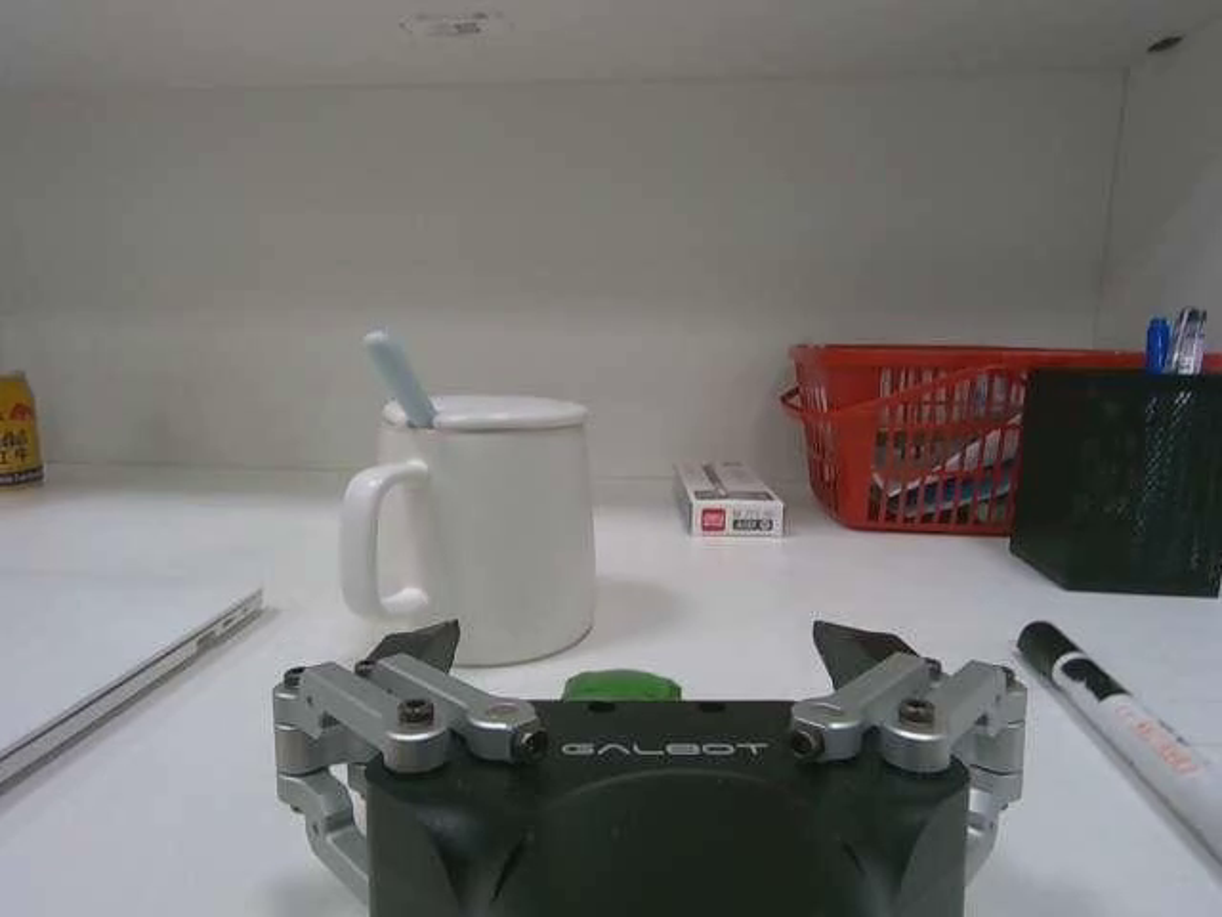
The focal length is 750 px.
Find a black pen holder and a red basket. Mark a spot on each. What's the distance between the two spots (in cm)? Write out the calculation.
Black pen holder: at (1117, 514), depth: about 37.6 cm
Red basket: at (913, 428), depth: about 46.6 cm
Offset across the image: about 8.2 cm
Depth offset = 46.6 - 37.6 = 9.0 cm
Total distance = sqrt(offset across the image^2 + depth offset^2) = sqrt(8.2^2 + 9.0^2) = 12.2 cm
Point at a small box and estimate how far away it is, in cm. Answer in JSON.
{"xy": [732, 507], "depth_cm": 48.4}
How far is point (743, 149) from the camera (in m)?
0.601
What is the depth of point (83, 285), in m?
0.676
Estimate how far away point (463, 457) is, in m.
0.285
